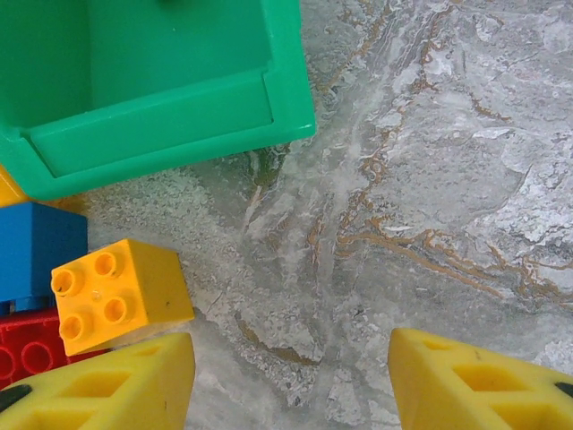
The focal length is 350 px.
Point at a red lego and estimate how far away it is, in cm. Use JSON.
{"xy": [30, 340], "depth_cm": 13.8}
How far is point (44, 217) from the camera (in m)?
0.14
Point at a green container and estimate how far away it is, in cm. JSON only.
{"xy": [120, 90], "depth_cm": 18.2}
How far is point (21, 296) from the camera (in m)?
0.13
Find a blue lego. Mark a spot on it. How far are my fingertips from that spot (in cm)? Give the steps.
Where the fingertips would meet: at (291, 347), depth ≈ 9.3 cm
Blue lego: at (42, 237), depth ≈ 14.3 cm
Forward = object depth - fingertip depth = 14.3 - 9.3 = 5.0 cm
Right of the fingertips ≈ -10.2 cm
Down from the fingertips ≈ -2.6 cm
Total distance = √(forward² + right² + down²) = √(5.0² + (-10.2)² + (-2.6)²) = 11.7 cm
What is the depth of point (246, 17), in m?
0.18
